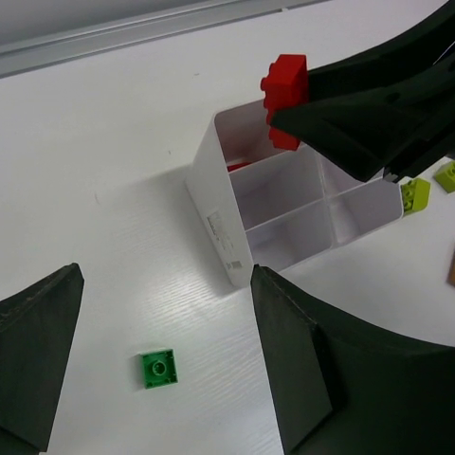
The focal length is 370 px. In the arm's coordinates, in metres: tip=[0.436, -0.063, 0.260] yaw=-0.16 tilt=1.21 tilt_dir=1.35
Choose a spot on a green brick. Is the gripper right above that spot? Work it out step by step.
Green brick: pixel (157, 364)
Spot straight below the gripper: (134, 325)
Offset right in the image ≈ 0.023 m
Offset up in the image ≈ -0.039 m
Image right, in the arm's axes = (cos(yaw), sin(yaw)) = (cos(-0.16), sin(-0.16)) = (0.987, -0.159)
Image up, in the arm's axes = (-sin(yaw), cos(yaw)) = (0.159, 0.987)
Move = offset right · image right + offset up · image up = 0.023 · (0.987, -0.159) + (-0.039) · (0.159, 0.987) = (0.017, -0.042) m
Goal = tip + move = (0.436, -0.063) + (0.017, -0.042) = (0.453, -0.105) m
Length of the move = √(0.017² + (-0.042)²) = 0.045 m
Lined up (within 0.02 m)? 0.045 ≥ 0.02, so no
